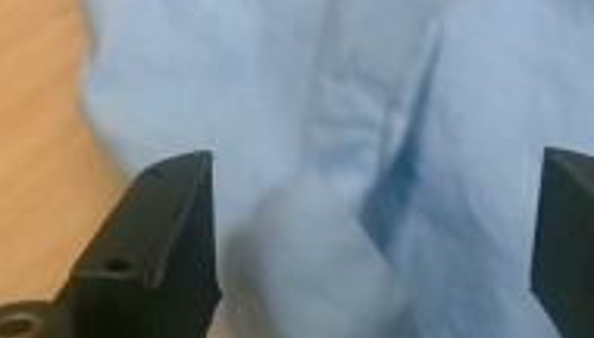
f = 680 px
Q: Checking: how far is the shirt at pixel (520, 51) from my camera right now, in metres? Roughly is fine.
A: 0.15
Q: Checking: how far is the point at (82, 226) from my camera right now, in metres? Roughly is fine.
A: 0.20
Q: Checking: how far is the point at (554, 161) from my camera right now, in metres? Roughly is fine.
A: 0.09
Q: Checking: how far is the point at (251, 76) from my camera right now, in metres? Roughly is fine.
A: 0.18
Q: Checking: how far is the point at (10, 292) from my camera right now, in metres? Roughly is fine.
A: 0.19
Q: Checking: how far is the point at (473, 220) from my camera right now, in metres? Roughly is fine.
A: 0.14
